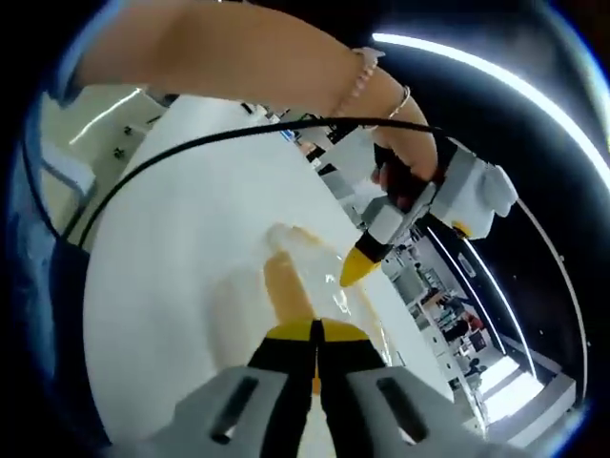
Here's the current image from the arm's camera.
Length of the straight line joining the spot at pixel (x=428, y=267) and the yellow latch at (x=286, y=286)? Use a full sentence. Taking depth into account, the spot at pixel (x=428, y=267) and the yellow latch at (x=286, y=286) are 594.3 centimeters apart.
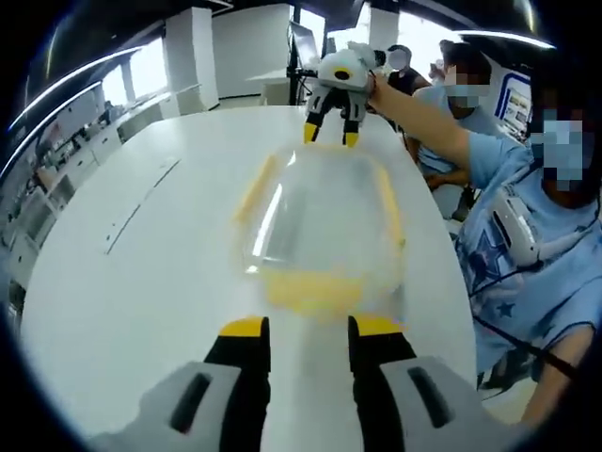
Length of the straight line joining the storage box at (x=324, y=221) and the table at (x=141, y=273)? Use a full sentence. Taking depth into account, the storage box at (x=324, y=221) and the table at (x=141, y=273) are 27.5 centimeters apart.
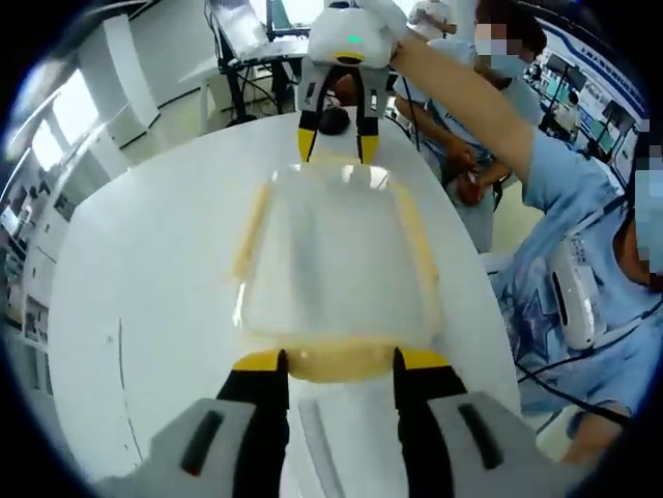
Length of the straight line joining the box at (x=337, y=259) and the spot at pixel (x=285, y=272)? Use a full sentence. Taking depth into account, the box at (x=337, y=259) and the spot at pixel (x=285, y=272) are 6.3 centimeters apart.
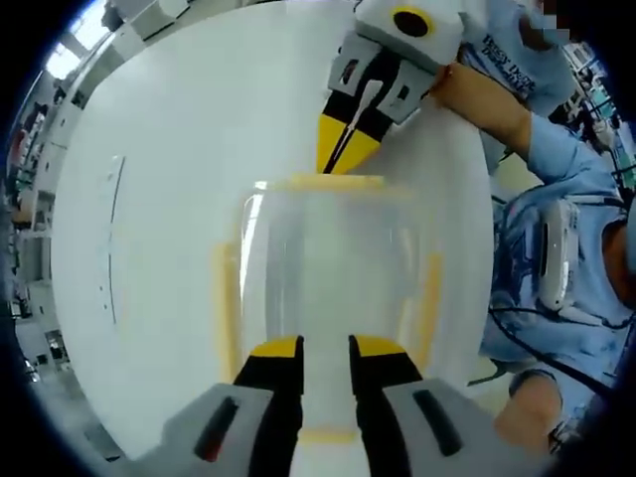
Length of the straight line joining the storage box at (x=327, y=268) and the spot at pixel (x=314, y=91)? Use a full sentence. Taking depth into account, the storage box at (x=327, y=268) and the spot at pixel (x=314, y=91) are 21.4 centimeters apart.
